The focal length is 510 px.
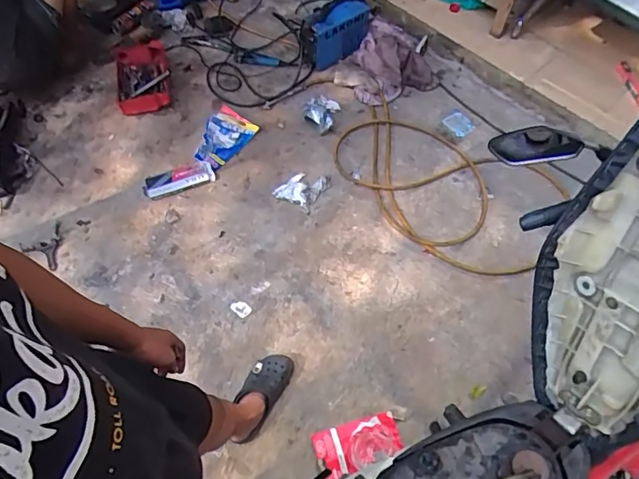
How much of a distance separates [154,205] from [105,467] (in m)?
1.717

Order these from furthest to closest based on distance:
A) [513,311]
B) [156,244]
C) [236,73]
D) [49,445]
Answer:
1. [236,73]
2. [156,244]
3. [513,311]
4. [49,445]

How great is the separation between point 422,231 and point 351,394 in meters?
0.640

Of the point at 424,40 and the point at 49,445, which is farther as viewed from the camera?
the point at 424,40

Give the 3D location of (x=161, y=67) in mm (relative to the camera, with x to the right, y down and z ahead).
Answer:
(-743, -810, 2398)

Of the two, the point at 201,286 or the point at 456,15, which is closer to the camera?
the point at 201,286

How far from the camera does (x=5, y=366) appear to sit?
11.22 inches

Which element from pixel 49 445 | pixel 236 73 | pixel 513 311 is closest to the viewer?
pixel 49 445

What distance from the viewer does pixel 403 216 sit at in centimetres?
188.8

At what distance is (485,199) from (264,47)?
1.314m

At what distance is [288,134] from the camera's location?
2157 millimetres

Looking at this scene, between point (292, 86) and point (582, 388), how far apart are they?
1842mm

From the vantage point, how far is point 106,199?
78.81 inches

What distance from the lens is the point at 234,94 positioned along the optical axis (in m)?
2.328

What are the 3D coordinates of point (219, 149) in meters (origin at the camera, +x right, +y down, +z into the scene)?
(-0.417, -0.376, 2.121)

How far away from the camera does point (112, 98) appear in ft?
7.523

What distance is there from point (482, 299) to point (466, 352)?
0.647 feet

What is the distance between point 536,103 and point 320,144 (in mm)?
939

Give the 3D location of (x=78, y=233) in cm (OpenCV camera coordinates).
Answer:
(-90.7, -2.2, 191.2)

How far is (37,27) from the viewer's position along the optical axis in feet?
6.814

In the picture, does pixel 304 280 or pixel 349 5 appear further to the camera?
pixel 349 5

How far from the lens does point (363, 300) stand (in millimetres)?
1734

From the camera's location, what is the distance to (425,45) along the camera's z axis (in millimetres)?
2417
